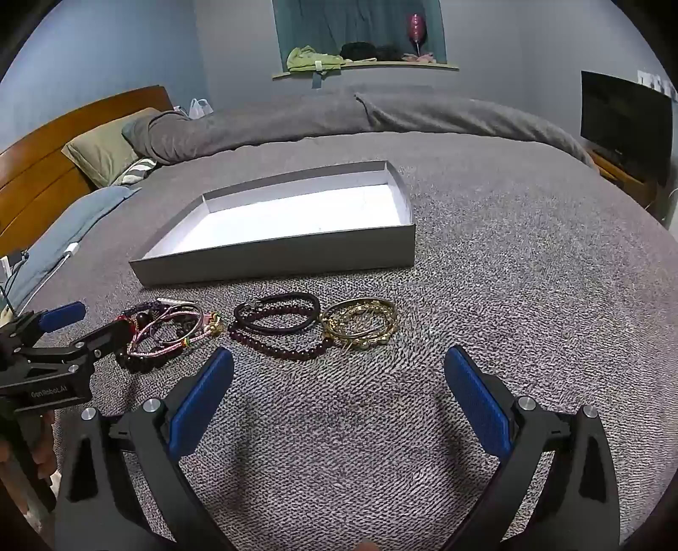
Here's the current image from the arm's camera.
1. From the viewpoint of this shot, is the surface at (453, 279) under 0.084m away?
No
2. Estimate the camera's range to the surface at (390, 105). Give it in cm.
64.2cm
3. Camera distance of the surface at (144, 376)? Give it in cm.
14.5cm
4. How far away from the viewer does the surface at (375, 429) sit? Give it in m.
0.117m
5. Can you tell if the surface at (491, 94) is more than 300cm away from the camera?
No
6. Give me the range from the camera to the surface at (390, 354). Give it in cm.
14.0cm
